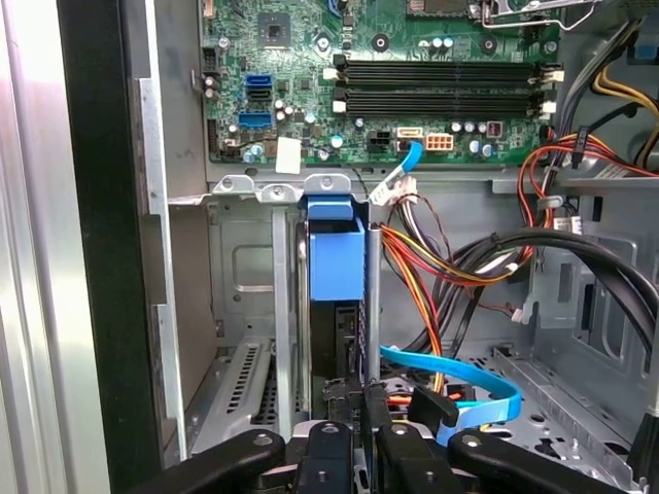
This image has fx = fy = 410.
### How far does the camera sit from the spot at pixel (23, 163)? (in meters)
0.296 m

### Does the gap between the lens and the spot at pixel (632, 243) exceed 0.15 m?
Yes

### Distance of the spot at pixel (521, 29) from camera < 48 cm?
Yes

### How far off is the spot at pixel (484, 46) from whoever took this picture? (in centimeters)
28.2 cm

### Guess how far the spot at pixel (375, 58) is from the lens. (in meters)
0.280 m

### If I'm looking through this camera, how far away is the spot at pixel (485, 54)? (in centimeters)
28.2 cm

